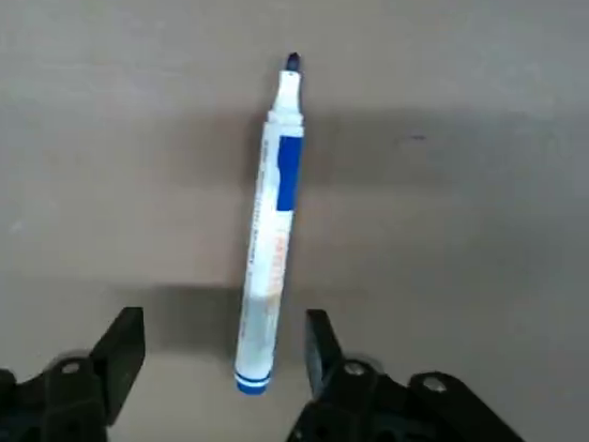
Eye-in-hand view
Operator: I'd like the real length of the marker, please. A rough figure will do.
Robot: ~14 centimeters.
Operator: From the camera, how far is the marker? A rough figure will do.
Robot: ~16 centimeters.
